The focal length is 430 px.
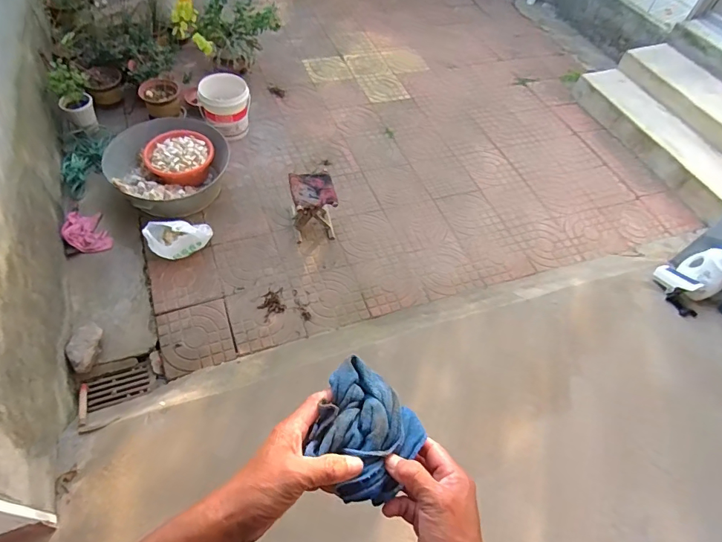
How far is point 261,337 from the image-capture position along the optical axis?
69.80 inches

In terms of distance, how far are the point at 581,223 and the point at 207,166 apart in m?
2.038

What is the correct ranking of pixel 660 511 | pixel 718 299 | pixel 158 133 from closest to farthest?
pixel 660 511 < pixel 718 299 < pixel 158 133

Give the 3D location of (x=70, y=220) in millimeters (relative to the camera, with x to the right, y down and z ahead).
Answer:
(-1383, -240, 1949)

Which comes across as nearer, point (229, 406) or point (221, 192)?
point (229, 406)

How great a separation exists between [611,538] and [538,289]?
99.0cm

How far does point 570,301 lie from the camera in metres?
1.943

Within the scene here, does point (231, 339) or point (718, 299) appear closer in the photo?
point (231, 339)

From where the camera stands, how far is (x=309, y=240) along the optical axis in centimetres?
207.2

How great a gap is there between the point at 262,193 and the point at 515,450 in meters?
1.703

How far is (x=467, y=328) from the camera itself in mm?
1745

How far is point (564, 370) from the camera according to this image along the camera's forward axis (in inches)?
69.41

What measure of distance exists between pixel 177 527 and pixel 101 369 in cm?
156.9

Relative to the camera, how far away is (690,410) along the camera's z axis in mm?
1667

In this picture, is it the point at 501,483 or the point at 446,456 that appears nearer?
the point at 446,456

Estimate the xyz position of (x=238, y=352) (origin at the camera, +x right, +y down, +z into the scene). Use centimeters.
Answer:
(-50.9, 33.9, 171.0)

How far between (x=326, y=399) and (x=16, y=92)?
2.214 m

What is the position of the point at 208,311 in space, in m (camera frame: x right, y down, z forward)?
(-0.669, 0.179, 1.802)

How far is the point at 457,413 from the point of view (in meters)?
1.503

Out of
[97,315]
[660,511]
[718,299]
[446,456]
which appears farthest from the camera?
[718,299]

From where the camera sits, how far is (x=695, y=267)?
2.021 metres

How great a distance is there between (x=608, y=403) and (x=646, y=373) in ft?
0.947

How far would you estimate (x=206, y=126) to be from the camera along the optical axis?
238.0cm
